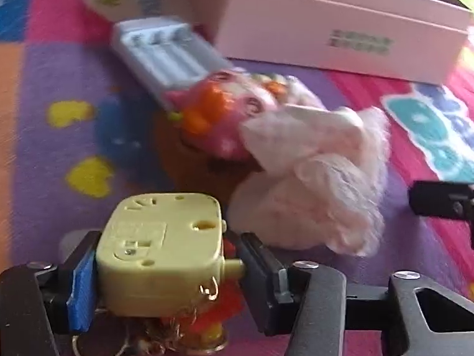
If a banner gradually covered the image from the bottom up, which of the white battery charger near column 166, row 55 or the pink doll near column 220, row 111 would be hidden first? The pink doll.
In a coordinate system for this image where y increases upward, would the white battery charger near column 166, row 55 get a lower y value than the pink doll near column 220, row 111? No.
